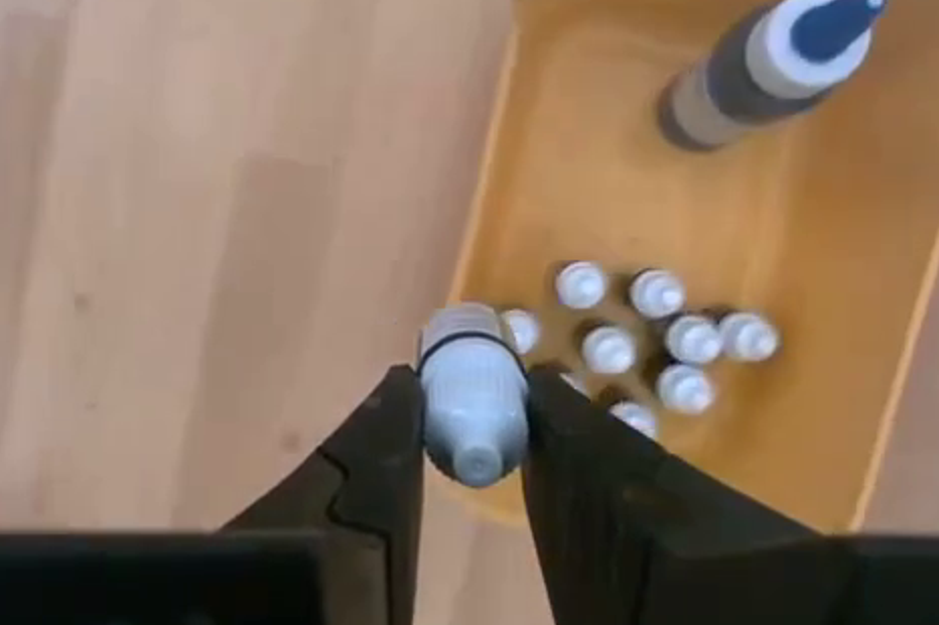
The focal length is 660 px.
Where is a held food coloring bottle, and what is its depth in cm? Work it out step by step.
Location: (470, 390)
Edges: (425, 400), (527, 388)
Apparent size = sqrt((527 - 425)^2 + (400 - 388)^2) = 103 px
Physical size ≈ 1.5 cm
Depth = focal length * physical size / apparent size = 660 * 1.5 / 103 = 9.6 cm
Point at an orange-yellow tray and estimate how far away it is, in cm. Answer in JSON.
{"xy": [919, 301], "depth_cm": 20.6}
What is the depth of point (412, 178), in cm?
29.0
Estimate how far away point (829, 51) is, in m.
0.175
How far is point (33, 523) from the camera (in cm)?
32.5
